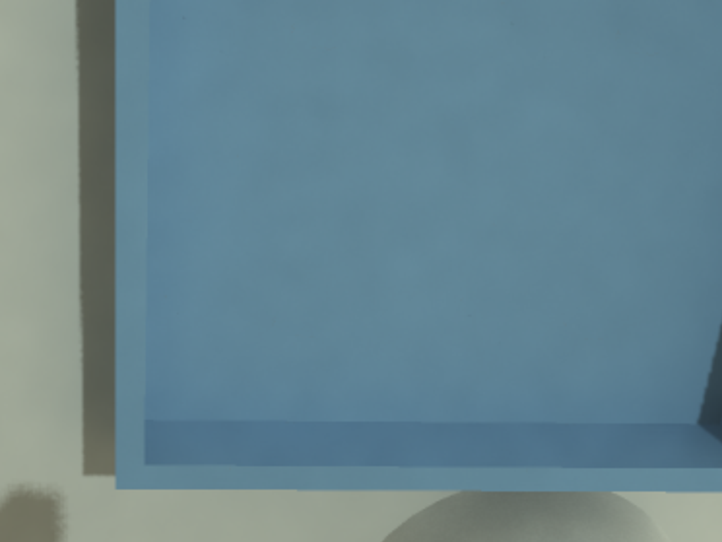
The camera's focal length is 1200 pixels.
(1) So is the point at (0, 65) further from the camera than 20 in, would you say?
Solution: No
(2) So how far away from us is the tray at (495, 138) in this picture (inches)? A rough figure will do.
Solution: Around 10 in
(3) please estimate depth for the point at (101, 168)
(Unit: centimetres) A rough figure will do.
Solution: Around 25 cm
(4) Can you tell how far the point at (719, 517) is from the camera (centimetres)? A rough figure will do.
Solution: Around 32 cm
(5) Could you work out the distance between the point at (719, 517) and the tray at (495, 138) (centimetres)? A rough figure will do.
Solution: Around 12 cm
